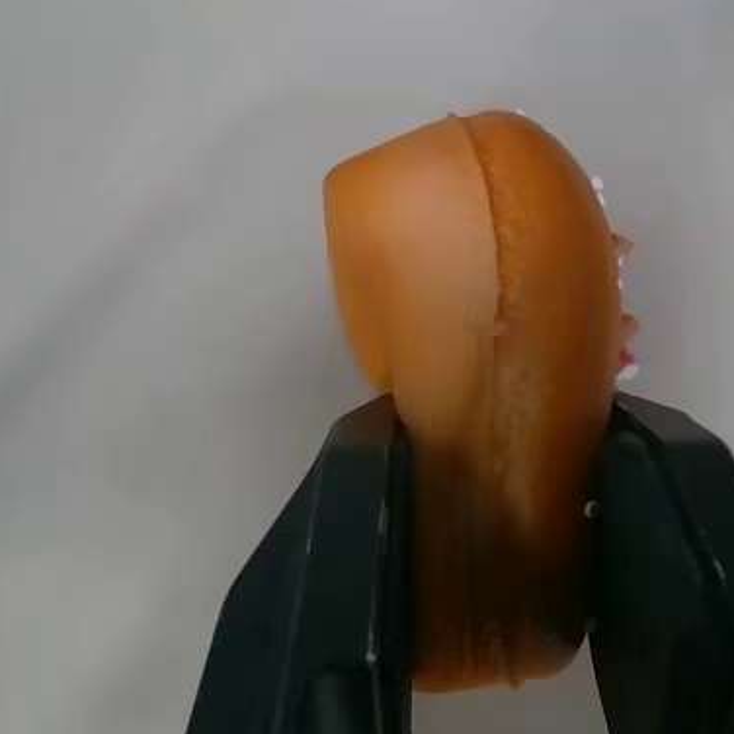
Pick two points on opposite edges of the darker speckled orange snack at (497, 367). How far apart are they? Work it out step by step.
Physical size ≈ 6.2 cm
Opposite edges: (445, 119), (561, 669)
Apparent size = √((561 − 445)² + (669 − 119)²) = 562 px
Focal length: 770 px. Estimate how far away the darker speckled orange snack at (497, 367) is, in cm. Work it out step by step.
Distance from the camera = focal length × physical size / apparent size = 770 × 6.2 / 562 = 8.5 cm
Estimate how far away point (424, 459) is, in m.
0.078
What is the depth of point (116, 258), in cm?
13.2
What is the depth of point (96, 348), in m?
0.123
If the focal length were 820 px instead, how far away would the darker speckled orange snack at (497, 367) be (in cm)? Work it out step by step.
Distance from the camera = focal length × physical size / apparent size = 820 × 6.2 / 562 = 9.0 cm
